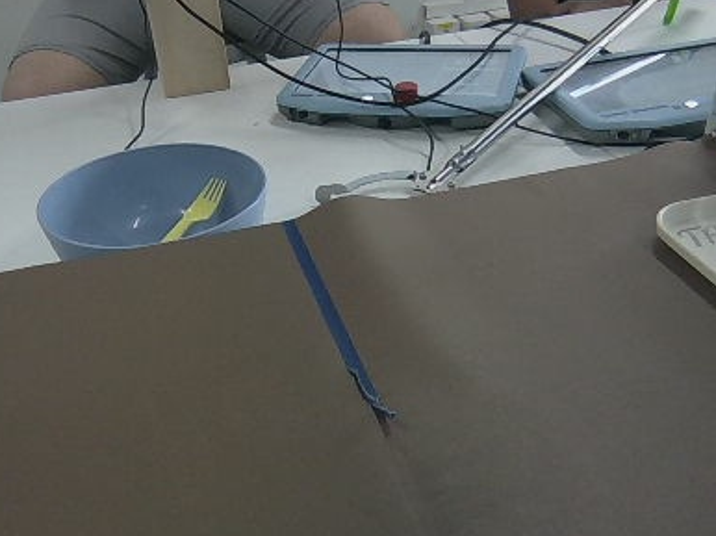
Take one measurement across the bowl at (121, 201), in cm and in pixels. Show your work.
Actual size ≈ 19.6 cm
Opposite edges: (37, 216), (263, 175)
Size in the image = sqrt((263 - 37)^2 + (216 - 175)^2) = 230 px
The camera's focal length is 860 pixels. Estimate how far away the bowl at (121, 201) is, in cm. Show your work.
Distance = focal length * actual size / size in the image = 860 * 19.6 / 230 = 73.3 cm
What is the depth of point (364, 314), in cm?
55.8
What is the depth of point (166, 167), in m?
0.816
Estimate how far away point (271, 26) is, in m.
1.408
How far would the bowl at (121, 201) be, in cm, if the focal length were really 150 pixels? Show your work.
Distance = focal length * actual size / size in the image = 150 * 19.6 / 230 = 12.8 cm
